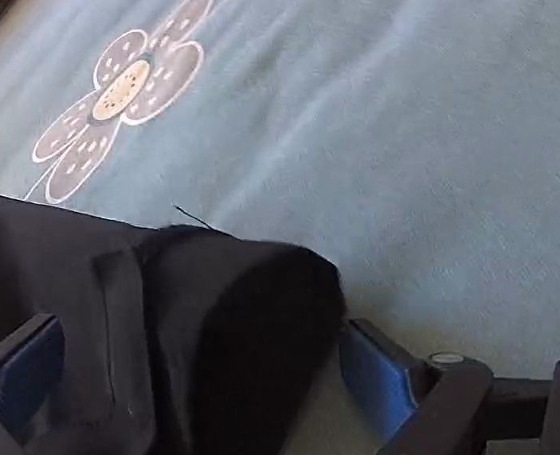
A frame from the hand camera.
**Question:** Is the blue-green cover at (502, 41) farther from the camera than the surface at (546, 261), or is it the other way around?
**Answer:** The blue-green cover at (502, 41)

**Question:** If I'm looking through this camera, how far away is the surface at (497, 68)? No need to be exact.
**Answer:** 177 mm

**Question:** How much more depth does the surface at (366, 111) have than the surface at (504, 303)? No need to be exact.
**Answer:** 63 mm

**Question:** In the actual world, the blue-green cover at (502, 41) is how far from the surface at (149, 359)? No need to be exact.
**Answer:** 146 mm

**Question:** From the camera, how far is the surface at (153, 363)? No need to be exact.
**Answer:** 137 mm

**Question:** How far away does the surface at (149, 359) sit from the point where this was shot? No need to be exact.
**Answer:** 136 mm

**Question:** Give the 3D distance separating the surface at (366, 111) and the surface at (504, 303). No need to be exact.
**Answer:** 89 mm

